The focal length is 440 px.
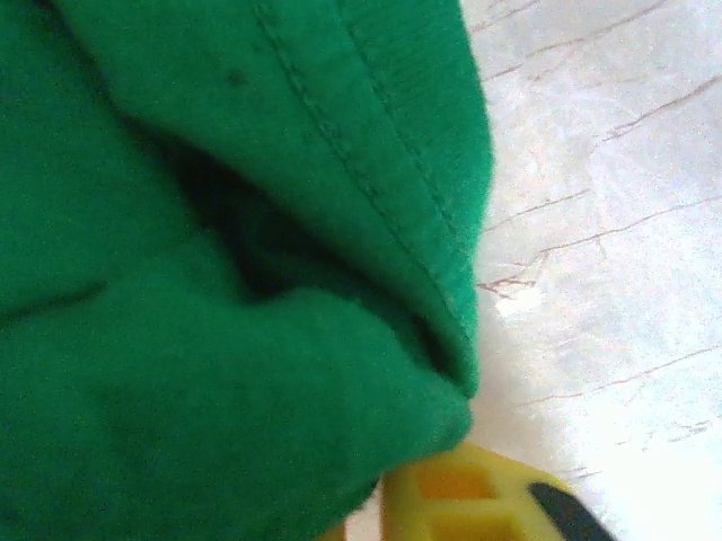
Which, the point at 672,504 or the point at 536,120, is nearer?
the point at 536,120

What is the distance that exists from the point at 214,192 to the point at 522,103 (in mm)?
50

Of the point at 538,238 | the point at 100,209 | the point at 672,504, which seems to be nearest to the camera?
the point at 100,209

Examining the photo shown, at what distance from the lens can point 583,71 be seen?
68mm

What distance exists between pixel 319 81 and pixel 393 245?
23 mm

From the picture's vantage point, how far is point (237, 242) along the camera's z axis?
0.065m

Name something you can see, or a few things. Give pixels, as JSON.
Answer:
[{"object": "t-shirt", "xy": [170, 339]}]

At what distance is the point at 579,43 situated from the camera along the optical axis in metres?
0.067

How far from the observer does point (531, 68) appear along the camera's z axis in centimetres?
6.8

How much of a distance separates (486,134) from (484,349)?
0.132ft

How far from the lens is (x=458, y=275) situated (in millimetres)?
67

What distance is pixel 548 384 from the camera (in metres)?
0.088

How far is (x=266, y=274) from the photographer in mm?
65

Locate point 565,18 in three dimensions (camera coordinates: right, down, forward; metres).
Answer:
(0.031, -0.038, 0.066)

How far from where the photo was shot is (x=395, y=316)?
67mm

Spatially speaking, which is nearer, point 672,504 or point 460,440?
point 460,440

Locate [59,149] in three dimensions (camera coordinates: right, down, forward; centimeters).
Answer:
(-3.8, -1.6, 5.6)

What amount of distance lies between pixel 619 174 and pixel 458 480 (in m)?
0.057
